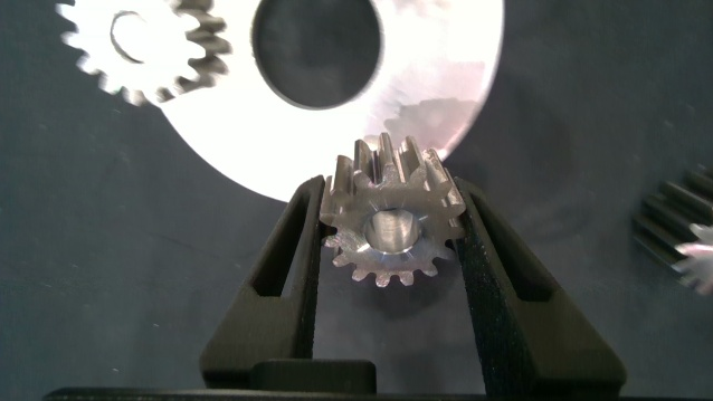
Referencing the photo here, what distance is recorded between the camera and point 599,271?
0.631 feet

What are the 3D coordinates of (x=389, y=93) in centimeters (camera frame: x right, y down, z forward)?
(1.3, -4.3, 14.7)

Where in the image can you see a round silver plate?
(447, 101)

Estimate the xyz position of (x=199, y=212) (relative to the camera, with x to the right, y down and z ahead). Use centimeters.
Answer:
(-7.7, 0.6, 17.7)

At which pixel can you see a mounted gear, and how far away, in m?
[145, 45], 0.114 m

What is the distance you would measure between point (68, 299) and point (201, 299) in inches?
2.98

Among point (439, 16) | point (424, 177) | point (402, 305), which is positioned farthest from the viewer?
point (402, 305)

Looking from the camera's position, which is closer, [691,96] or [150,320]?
[691,96]

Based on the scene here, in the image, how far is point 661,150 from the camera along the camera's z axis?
0.162m

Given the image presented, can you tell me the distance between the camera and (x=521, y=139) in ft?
0.524

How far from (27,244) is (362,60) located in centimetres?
19.4

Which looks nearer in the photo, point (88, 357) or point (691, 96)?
point (691, 96)

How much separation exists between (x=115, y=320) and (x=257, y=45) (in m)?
0.177

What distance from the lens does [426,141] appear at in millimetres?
155

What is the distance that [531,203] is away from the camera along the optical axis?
0.571 feet

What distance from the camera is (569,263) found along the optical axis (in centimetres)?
18.9

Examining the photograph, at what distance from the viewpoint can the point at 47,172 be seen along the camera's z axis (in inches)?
6.59

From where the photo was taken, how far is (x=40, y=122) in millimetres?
157

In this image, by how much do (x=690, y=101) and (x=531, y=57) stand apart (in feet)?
0.240
